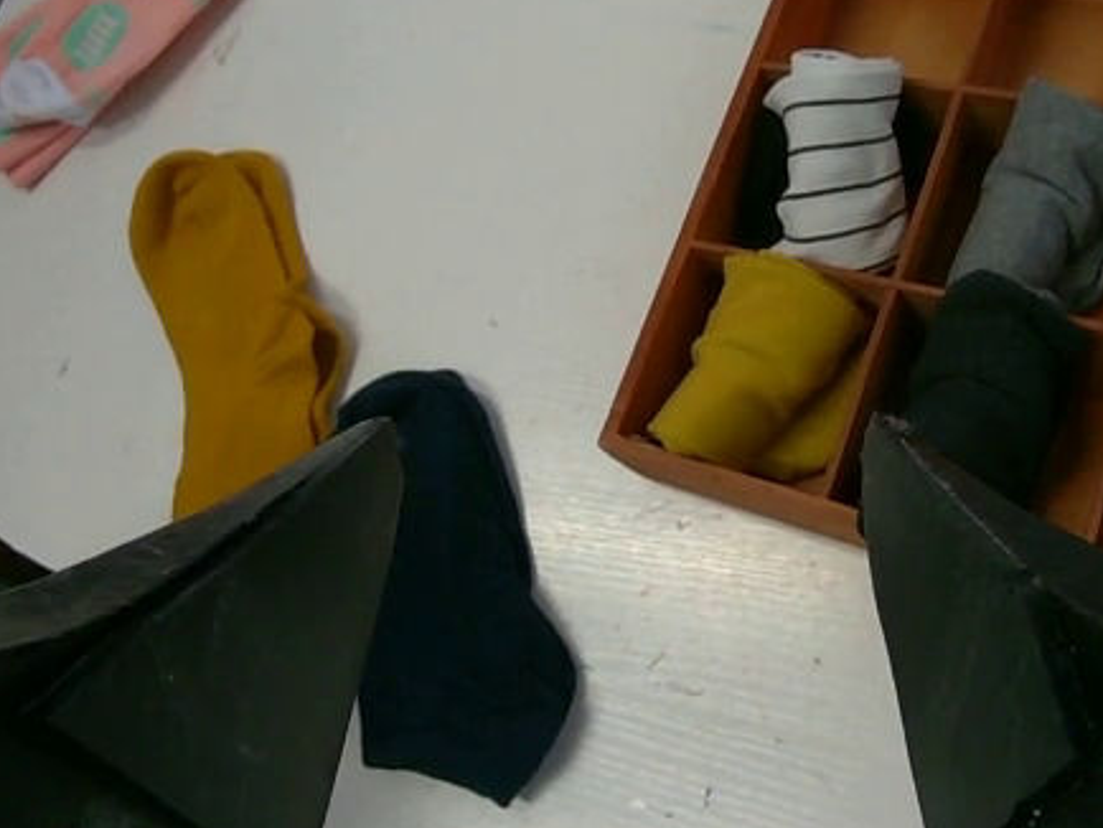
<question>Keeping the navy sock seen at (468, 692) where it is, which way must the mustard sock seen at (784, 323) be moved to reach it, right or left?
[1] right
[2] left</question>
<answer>2</answer>
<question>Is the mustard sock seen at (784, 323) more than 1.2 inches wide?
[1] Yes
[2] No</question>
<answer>1</answer>
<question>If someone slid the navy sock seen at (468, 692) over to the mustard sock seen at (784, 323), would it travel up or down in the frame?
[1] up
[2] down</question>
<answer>1</answer>
